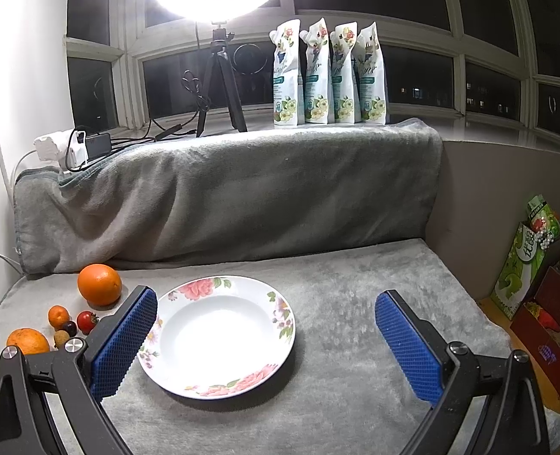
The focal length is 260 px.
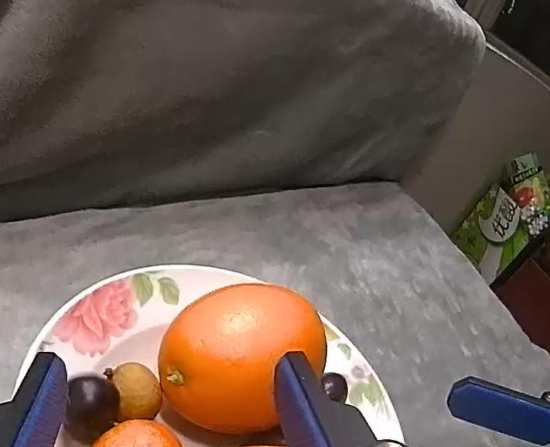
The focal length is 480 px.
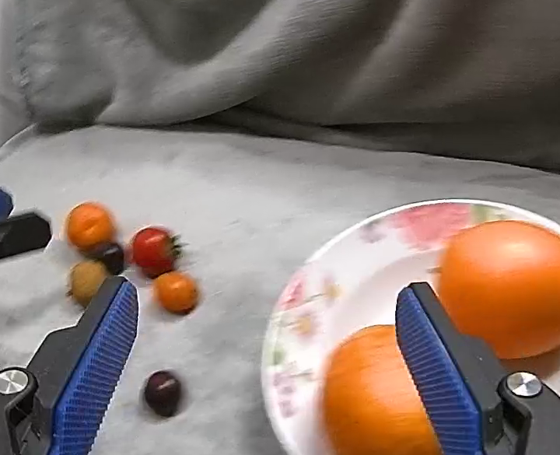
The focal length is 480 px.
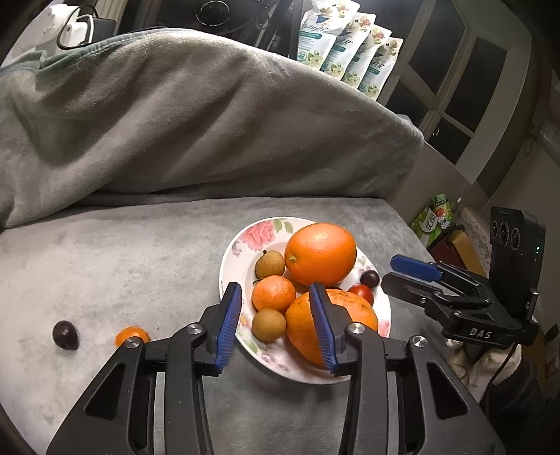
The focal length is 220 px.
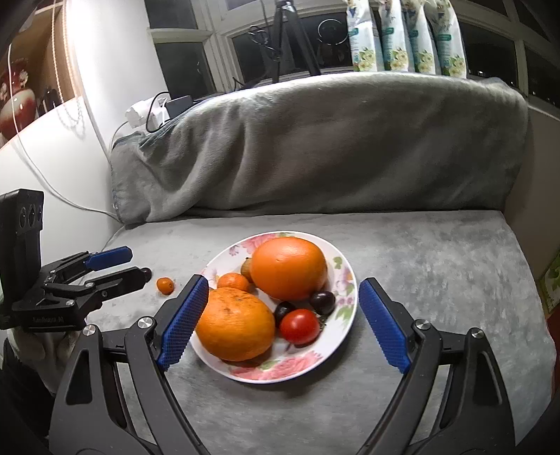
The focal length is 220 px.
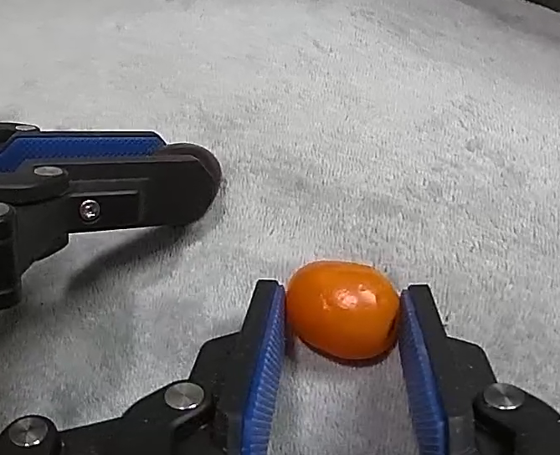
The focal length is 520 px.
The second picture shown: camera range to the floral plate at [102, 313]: 19.8 cm.
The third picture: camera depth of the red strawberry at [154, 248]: 29.6 cm.
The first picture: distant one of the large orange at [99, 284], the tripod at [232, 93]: The tripod.
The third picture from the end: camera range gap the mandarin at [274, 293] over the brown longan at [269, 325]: 2.3 cm.
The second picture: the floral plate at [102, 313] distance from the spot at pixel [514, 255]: 73.6 cm.
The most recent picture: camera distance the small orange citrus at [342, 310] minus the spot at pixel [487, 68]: -5.4 cm.
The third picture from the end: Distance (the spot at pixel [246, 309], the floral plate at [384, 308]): 14.6 cm.
